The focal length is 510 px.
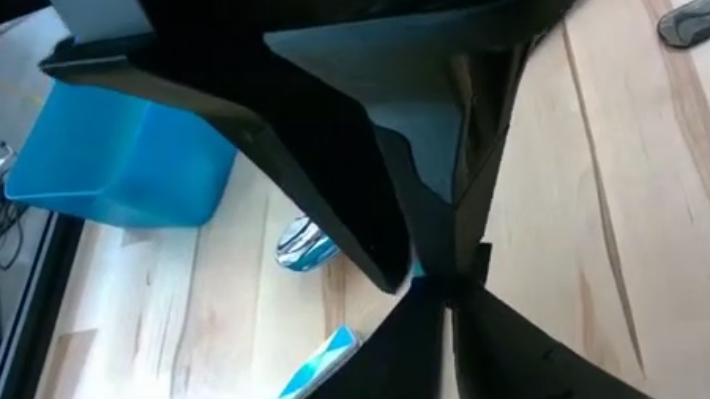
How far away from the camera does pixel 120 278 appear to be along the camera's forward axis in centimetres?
34.5

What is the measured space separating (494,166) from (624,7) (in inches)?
6.82

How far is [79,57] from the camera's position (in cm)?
8.7

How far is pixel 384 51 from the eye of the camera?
6.1 centimetres

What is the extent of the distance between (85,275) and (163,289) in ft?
0.293

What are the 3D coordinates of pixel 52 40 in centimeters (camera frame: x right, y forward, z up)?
(-173.7, 311.8, 92.1)

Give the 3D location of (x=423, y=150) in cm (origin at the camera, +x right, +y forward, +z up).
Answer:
(1.1, 7.8, 0.7)

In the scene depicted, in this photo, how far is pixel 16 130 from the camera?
285.0 centimetres

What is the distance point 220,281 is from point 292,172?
0.684ft

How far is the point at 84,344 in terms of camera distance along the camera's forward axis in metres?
0.337

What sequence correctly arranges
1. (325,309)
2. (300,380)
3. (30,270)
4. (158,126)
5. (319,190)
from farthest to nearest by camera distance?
1. (30,270)
2. (158,126)
3. (325,309)
4. (300,380)
5. (319,190)

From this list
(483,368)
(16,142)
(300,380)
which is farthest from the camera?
(16,142)

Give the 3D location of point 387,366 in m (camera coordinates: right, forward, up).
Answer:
(0.004, 0.066, -0.022)

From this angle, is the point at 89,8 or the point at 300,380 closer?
the point at 89,8

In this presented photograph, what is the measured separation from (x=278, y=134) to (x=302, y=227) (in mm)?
156

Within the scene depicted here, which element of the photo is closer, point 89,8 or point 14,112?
point 89,8

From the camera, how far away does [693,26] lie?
197 mm

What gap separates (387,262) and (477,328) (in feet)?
0.119

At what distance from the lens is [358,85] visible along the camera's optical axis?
7.3 centimetres

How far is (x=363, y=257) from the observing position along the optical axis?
110 mm

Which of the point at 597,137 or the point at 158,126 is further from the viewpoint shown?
the point at 158,126

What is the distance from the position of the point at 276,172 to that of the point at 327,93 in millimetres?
19

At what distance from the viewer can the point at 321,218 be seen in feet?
0.348
